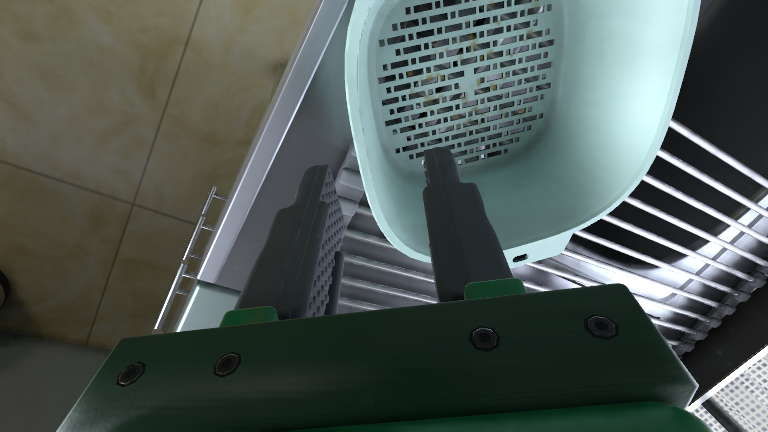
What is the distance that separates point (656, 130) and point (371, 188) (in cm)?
16.3

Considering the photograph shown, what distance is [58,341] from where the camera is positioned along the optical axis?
1239 millimetres

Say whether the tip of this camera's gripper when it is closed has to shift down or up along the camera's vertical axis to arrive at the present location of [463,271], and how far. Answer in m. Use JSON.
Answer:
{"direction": "down", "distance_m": 0.024}

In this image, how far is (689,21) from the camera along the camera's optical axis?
17.7cm

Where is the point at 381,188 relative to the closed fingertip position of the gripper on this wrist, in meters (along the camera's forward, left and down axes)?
(0.056, 0.000, -0.004)

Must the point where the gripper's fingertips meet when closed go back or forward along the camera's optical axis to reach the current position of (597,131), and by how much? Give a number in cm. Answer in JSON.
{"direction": "forward", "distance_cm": 8.6}

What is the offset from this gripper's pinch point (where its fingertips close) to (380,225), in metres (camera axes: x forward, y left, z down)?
(0.044, 0.001, 0.017)

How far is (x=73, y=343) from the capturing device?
125.7 centimetres

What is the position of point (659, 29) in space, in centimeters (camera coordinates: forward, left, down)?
(19.0, -13.9, -9.4)

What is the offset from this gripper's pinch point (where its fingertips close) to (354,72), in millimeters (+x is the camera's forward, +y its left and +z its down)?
(1, 11, -47)

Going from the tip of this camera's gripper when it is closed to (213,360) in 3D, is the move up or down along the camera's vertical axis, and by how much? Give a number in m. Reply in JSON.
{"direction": "down", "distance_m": 0.037}

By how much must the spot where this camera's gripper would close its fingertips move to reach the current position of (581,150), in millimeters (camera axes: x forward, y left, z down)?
(96, -132, -32)

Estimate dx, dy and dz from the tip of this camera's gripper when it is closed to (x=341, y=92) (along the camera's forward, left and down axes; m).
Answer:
(0.090, 0.027, -0.068)

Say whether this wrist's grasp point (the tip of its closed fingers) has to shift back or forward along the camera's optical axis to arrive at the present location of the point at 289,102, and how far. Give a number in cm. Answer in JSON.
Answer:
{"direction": "forward", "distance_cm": 8.5}

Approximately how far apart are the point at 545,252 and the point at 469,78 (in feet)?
0.395

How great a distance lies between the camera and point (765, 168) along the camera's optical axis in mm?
382

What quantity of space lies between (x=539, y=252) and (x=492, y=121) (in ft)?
0.309

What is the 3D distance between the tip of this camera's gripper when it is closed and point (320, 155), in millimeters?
121

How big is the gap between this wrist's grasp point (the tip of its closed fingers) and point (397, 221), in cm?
6.4

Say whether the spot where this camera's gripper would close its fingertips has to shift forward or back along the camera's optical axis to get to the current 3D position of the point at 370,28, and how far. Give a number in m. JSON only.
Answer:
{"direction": "forward", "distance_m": 0.050}
